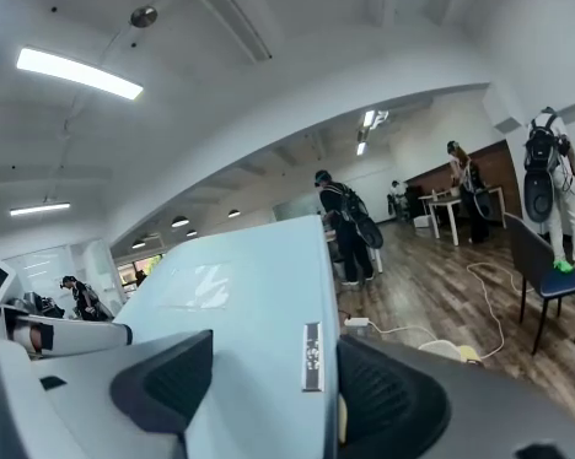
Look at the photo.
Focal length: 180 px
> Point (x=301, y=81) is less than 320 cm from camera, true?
Yes
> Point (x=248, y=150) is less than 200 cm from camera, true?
No
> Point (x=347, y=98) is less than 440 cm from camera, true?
Yes
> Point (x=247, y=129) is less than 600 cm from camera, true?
Yes
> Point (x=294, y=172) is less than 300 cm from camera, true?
No
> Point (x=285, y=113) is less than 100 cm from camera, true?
No
